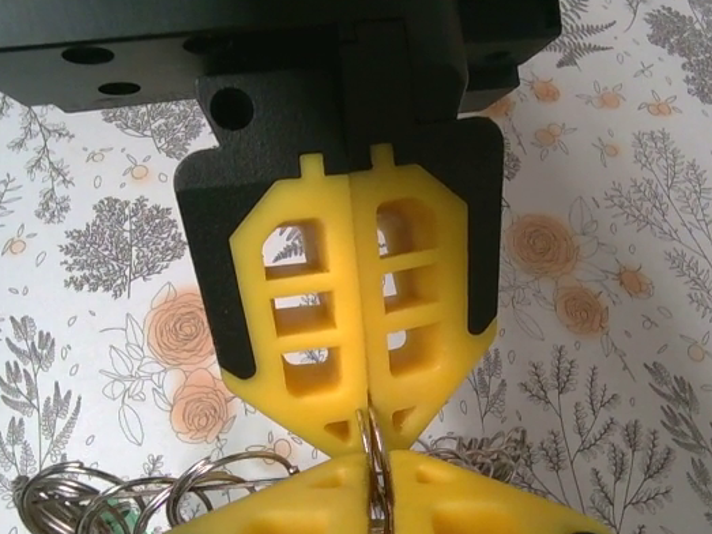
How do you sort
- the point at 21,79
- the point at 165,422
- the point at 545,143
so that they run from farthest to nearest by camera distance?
the point at 545,143, the point at 165,422, the point at 21,79

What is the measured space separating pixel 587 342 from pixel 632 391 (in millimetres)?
32

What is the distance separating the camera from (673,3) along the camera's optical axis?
39.5cm

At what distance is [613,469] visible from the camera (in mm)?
247

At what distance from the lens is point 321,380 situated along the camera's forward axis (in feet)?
0.337

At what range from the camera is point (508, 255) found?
294 mm

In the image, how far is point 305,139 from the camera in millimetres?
83

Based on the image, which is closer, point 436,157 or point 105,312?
point 436,157

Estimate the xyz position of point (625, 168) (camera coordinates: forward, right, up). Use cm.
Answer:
(32.5, 16.8, 6.1)

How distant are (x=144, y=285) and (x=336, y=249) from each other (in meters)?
0.211

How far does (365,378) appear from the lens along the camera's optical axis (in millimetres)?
99

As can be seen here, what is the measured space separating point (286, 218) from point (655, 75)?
0.373 meters

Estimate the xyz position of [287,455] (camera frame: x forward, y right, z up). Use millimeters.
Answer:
(242, -31, -86)

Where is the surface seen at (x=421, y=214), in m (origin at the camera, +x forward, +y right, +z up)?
(0.093, 0.012, 0.009)

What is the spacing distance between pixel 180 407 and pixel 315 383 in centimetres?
16.9

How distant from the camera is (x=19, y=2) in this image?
0.231ft

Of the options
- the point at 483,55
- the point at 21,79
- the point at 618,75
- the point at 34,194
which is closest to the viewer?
the point at 21,79

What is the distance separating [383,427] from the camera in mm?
104

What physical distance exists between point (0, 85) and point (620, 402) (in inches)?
10.89

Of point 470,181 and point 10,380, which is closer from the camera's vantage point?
point 470,181

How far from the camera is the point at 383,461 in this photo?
0.100 m

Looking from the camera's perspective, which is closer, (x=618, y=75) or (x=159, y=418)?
(x=159, y=418)

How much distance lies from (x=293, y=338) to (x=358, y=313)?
0.48 inches
